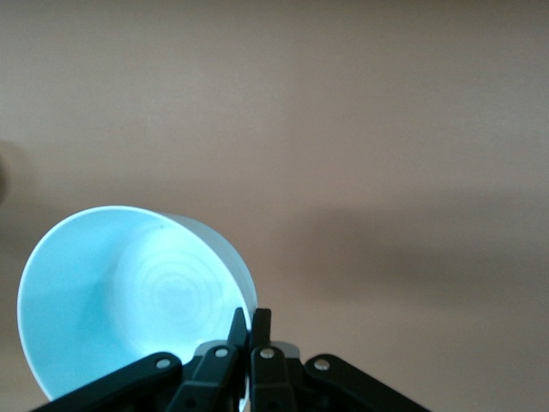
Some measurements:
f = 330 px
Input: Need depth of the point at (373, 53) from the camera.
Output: 39.4 centimeters.
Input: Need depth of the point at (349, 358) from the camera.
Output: 47.6 centimeters.
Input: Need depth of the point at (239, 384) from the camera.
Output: 12.2 centimeters.
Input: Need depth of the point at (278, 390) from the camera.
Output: 9.1 centimeters.
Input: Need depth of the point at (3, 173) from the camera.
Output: 51.4 centimeters.
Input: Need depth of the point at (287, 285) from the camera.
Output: 47.0 centimeters.
